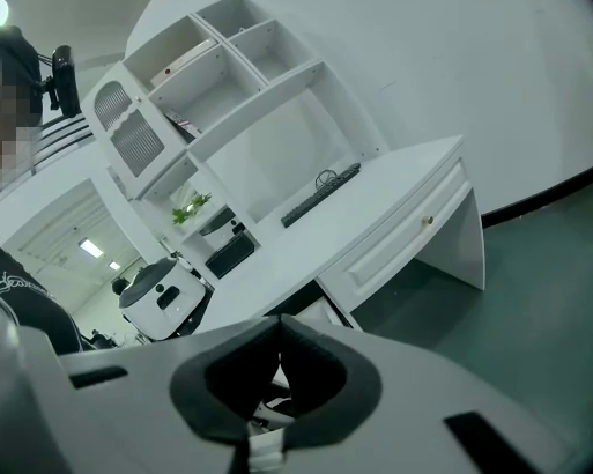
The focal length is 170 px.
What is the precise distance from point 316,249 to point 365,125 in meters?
0.628

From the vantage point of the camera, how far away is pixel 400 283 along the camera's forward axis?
3.311ft

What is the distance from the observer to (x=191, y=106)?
0.653 meters

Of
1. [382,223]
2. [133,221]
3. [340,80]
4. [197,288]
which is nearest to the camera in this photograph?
[382,223]

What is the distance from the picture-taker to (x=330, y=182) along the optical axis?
82.1 centimetres

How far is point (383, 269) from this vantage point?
0.389 m

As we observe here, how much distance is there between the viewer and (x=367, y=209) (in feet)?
1.358

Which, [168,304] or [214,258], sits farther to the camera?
[168,304]

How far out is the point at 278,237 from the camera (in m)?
0.699

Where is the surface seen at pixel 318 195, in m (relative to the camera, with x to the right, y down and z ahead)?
(0.100, -0.183, 0.769)

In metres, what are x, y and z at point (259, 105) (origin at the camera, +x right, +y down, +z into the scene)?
(-0.142, -0.537, 0.599)

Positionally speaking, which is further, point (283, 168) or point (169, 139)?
point (283, 168)

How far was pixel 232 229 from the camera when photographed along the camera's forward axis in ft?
4.468

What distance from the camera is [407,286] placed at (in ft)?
3.149

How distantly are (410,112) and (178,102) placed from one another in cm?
103.3

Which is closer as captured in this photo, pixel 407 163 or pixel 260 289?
pixel 260 289

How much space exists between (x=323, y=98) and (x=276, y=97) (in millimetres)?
257

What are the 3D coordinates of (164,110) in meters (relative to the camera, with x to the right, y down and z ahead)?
(-0.549, -0.540, 0.518)

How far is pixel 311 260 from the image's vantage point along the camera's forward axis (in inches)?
15.13

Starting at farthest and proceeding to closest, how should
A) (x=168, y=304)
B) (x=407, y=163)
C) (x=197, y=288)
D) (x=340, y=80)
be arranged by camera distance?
(x=197, y=288)
(x=168, y=304)
(x=340, y=80)
(x=407, y=163)

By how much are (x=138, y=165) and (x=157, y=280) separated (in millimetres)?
679

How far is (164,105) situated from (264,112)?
1.493 ft

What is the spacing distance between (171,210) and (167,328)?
73.6 centimetres
